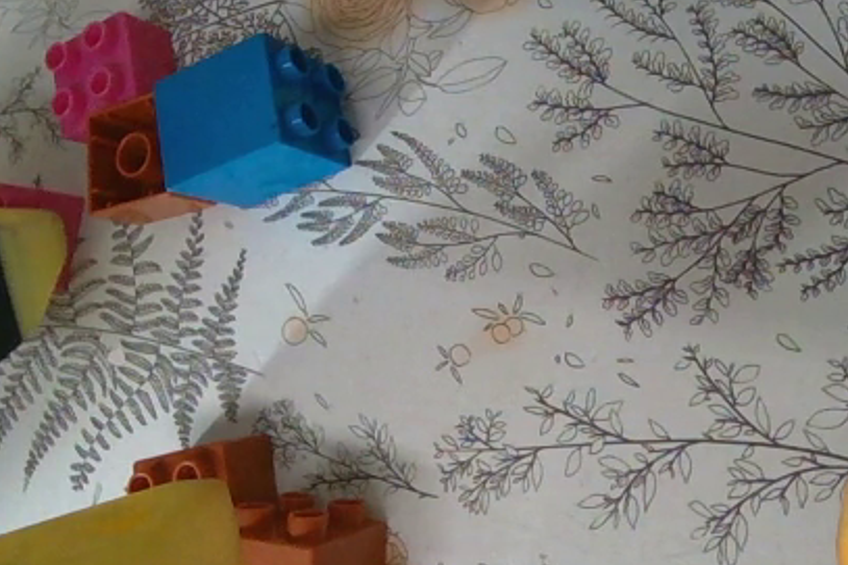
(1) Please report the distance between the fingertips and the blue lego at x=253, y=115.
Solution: Approximately 14.6 cm.
